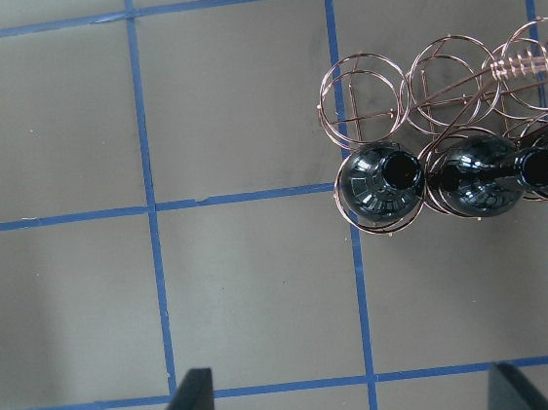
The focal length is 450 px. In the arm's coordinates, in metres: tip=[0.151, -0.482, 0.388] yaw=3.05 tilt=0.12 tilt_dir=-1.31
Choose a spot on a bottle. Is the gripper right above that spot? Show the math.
Bottle: at (382, 178)
Where the gripper would land: (339, 263)
Gap right in the image ≈ 0.028 m
Gap up in the image ≈ 0.081 m
Image right, in the arm's axes = (cos(yaw), sin(yaw)) = (cos(3.05), sin(3.05)) = (-0.996, 0.091)
Image up, in the arm's axes = (-sin(yaw), cos(yaw)) = (-0.091, -0.996)
Move = gap right × image right + gap up × image up = 0.028 × (-0.996, 0.091) + 0.081 × (-0.091, -0.996) = (-0.035, -0.078) m
Goal = tip + move = (0.151, -0.482) + (-0.035, -0.078) = (0.116, -0.560) m
Distance to move = √((-0.035)² + (-0.078)²) = 0.085 m
Lined up (within 0.02 m)? 0.085 ≥ 0.02, so no
